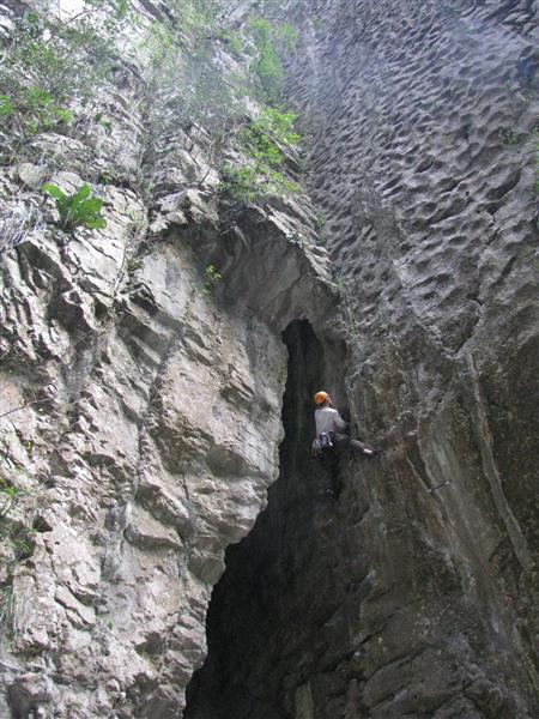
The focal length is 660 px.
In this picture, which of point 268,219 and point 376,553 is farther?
point 268,219

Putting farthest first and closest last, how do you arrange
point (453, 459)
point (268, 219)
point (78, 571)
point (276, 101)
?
1. point (276, 101)
2. point (268, 219)
3. point (453, 459)
4. point (78, 571)

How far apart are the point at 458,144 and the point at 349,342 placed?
320cm

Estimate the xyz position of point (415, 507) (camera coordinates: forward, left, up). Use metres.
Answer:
(7.35, -1.63, -1.66)

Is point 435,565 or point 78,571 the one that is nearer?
point 78,571

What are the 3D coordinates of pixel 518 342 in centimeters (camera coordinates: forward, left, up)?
(680, -258, 18)

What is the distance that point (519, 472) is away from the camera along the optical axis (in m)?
6.48

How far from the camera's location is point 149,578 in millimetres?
6160

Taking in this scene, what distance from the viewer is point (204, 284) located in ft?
27.6

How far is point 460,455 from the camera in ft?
22.7

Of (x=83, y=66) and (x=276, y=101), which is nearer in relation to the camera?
(x=83, y=66)

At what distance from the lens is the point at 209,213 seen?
8781 millimetres

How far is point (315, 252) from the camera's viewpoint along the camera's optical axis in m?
9.67

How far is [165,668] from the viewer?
19.8ft

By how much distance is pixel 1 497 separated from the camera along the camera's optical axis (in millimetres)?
5367

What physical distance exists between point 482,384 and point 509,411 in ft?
1.38

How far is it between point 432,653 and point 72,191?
6553 mm

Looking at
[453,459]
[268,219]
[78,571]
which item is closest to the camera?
[78,571]

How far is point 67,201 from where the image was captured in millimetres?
7301

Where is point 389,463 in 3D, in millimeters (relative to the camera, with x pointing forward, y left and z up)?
(7676, -1409, -1213)

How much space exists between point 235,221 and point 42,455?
14.3 ft

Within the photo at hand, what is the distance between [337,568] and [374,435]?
5.60 ft

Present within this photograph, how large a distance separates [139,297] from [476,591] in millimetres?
4726
